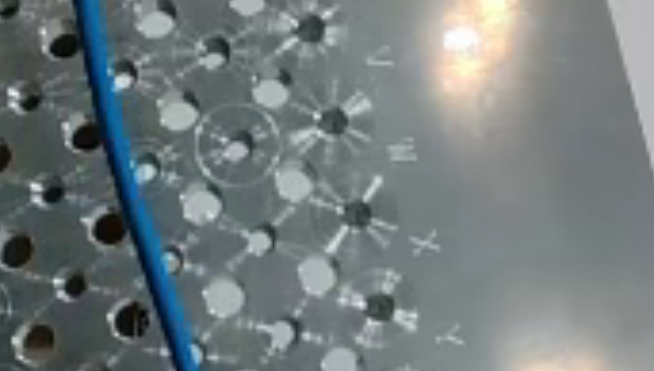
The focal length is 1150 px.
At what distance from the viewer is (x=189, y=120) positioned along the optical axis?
24.1cm

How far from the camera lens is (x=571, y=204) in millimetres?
245

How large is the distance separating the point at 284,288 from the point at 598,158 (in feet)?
0.231

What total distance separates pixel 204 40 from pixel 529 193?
74 millimetres

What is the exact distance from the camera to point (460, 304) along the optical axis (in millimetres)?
239

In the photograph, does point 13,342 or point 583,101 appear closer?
point 13,342

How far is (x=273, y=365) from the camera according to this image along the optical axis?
0.232m

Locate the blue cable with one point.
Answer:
[120,135]

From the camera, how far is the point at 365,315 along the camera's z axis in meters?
0.236

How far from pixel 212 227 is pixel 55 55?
5.0cm

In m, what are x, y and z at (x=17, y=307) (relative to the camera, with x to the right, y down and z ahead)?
(-0.063, 0.025, 0.229)

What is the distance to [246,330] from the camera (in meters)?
0.233

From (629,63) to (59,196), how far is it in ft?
0.408

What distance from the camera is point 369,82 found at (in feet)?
0.805

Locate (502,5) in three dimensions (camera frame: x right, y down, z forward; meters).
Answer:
(0.036, -0.037, 0.251)

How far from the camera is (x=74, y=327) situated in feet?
0.752
